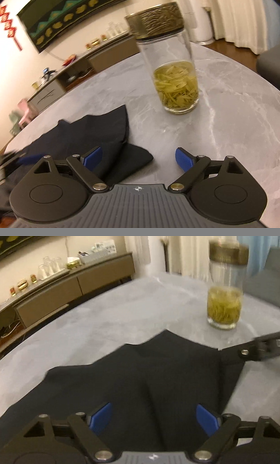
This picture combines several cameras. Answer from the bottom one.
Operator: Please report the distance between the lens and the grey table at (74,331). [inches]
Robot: Depth: 13.2 inches.
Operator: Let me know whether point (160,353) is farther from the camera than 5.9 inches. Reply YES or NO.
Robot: YES.
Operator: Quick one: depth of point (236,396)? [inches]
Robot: I'd say 6.6 inches.
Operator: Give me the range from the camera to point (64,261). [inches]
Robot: The camera is 54.6 inches from point (64,261).
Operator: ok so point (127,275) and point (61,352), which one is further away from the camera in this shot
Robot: Point (127,275) is the farther one.
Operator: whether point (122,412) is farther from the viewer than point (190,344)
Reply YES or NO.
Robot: NO.
